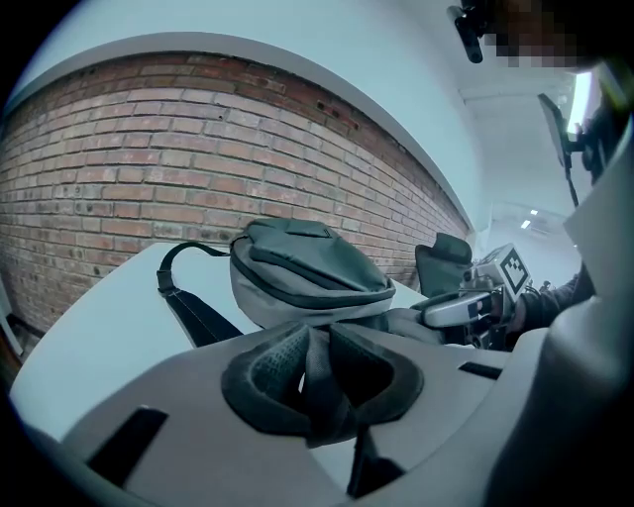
- depth reading for point (352, 125): 0.564m
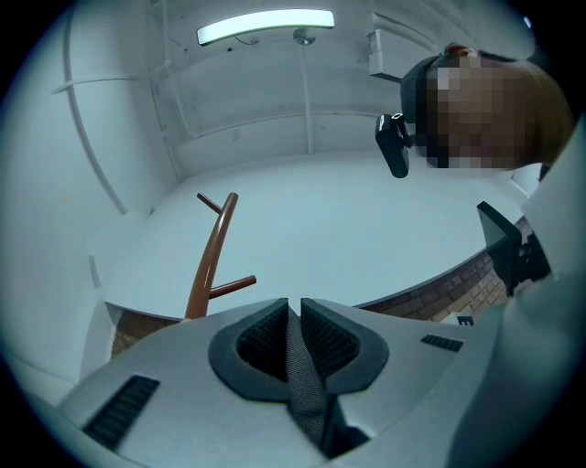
- depth reading for point (320, 194): 0.886m
